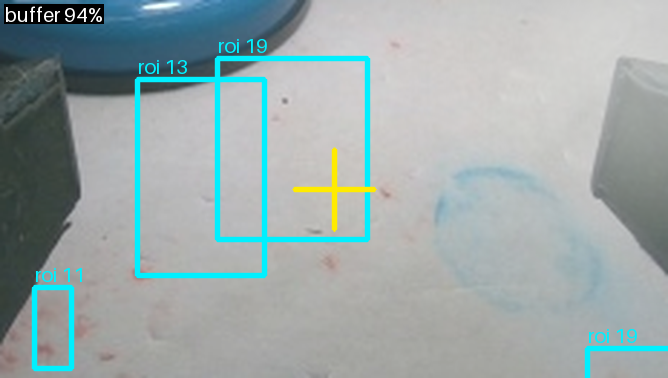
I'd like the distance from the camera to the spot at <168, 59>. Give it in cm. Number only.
18.5

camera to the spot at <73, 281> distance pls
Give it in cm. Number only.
14.4

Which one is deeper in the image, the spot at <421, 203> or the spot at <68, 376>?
spot at <421, 203>

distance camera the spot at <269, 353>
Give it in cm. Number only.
14.0

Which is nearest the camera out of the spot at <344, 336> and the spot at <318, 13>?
spot at <344, 336>

